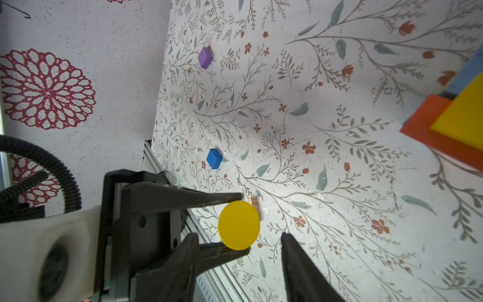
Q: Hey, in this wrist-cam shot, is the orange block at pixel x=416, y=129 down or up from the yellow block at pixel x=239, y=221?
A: up
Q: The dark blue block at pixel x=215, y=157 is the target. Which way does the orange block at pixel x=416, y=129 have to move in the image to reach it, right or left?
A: left
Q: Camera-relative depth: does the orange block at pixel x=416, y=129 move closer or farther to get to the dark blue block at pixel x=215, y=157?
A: farther
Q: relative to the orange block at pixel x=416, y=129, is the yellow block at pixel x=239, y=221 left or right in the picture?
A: left
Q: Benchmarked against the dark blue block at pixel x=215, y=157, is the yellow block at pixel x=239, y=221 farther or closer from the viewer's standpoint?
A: closer
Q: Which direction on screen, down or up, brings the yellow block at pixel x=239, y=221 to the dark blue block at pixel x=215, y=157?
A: up
